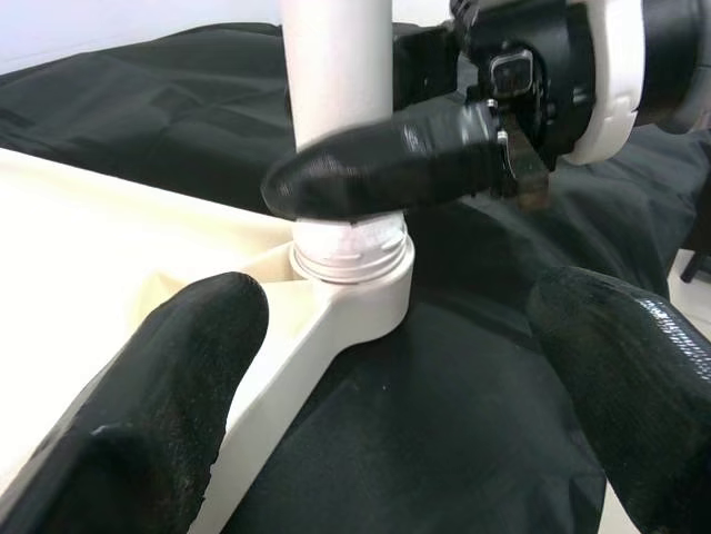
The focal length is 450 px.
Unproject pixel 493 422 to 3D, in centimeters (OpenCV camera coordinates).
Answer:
(4.9, 5.7, 16.4)

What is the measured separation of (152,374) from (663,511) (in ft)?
0.242

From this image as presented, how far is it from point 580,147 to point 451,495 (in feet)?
0.384

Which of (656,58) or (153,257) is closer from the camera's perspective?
(656,58)

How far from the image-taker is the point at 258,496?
0.146 m

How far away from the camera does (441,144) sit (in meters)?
0.117

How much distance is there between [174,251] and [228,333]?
14.6 centimetres

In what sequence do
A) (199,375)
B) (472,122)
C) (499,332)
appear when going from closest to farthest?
(199,375), (472,122), (499,332)

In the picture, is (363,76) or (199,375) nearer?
(199,375)

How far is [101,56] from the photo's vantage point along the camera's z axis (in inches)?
15.70

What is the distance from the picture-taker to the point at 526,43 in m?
0.123

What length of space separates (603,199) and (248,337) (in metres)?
0.226

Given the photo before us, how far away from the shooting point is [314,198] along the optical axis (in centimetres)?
12.5

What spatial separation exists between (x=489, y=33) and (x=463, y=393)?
0.124 m

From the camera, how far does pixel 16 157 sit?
0.248 metres

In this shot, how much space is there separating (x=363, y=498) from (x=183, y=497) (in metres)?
0.094

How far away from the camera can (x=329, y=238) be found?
0.529ft

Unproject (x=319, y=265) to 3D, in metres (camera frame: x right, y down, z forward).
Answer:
(-0.014, 0.000, 0.168)

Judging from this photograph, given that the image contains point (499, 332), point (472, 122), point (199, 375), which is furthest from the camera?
point (499, 332)

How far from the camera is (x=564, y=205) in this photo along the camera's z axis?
24.4cm

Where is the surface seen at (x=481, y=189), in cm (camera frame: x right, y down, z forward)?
(3.4, -2.1, 12.5)

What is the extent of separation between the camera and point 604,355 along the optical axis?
7.2 cm

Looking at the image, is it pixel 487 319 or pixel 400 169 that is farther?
pixel 487 319
